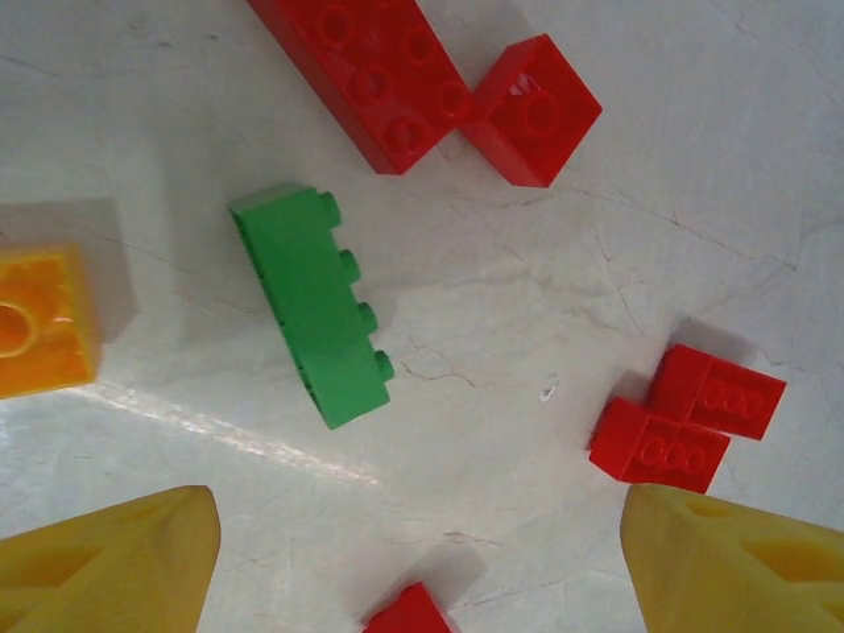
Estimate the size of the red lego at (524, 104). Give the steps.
Actual span ≈ 3.5 cm
Edge pixels: (491, 71), (572, 152)
Apparent span = √((572 - 491)² + (152 - 71)²) = 115 px
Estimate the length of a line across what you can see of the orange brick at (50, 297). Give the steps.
Actual span ≈ 3.3 cm
Edge pixels: (50, 247), (50, 389)
Apparent span = 389 - 247 = 142 px
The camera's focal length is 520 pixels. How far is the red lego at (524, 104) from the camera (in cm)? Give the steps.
Distance from the camera = focal length · actual span / apparent span = 520 · 3.5 / 115 = 15.8 cm
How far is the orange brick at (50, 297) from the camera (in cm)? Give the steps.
Distance from the camera = focal length · actual span / apparent span = 520 · 3.3 / 142 = 12.1 cm
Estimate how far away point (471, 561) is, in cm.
22.3
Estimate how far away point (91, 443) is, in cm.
14.7
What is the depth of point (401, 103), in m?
0.14
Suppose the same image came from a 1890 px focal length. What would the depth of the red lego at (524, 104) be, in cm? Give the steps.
Distance from the camera = focal length · actual span / apparent span = 1890 · 3.5 / 115 = 57.5 cm
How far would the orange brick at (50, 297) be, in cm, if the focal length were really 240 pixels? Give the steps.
Distance from the camera = focal length · actual span / apparent span = 240 · 3.3 / 142 = 5.6 cm
